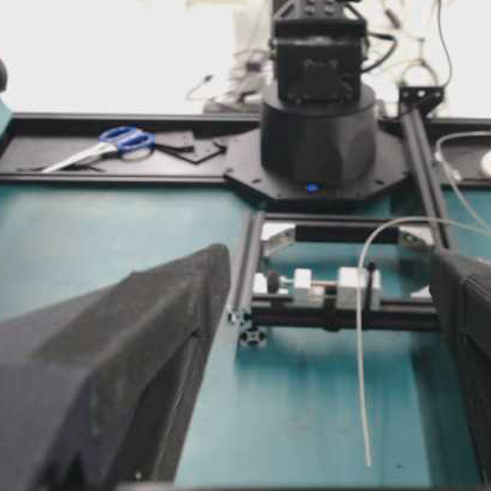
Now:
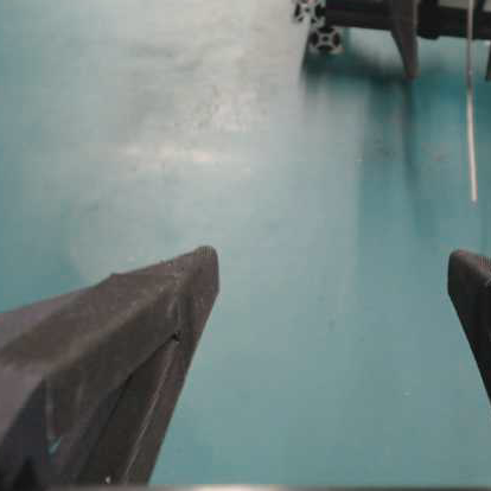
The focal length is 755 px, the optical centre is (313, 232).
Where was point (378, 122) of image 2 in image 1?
[296, 402]
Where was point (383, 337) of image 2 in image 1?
out of view
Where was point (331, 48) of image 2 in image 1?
[258, 342]
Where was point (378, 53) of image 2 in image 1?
[294, 344]
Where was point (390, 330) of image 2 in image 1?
out of view
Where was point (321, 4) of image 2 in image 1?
[248, 312]
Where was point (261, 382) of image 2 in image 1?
out of view
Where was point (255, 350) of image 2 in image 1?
out of view
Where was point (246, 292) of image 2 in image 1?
out of view
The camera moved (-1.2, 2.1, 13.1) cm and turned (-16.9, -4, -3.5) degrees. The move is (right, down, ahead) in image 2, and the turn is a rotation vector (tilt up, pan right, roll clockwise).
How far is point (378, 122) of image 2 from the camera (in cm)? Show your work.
Same point in image 1: (296, 402)
Lens distortion: small
With the camera's turn undone = (296, 402) rotated by (16.9, 4, 3.5) degrees = (346, 177)
Parallax in y = 177 - 122 = 55 px
Pixels from centre = 177 - 232 = -55 px
Depth = (focal length · move down - pixels from centre · move ahead) / parallax = (755 · 2.1 - (-55) · 13.1) / 55 = (1585.5 - (-720.5)) / 55 = 2306 / 55 = 41.9 cm
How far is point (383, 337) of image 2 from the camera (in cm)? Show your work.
Same point in image 1: out of view, so can't triangulate
Depth by eye ≈ 32.4 cm
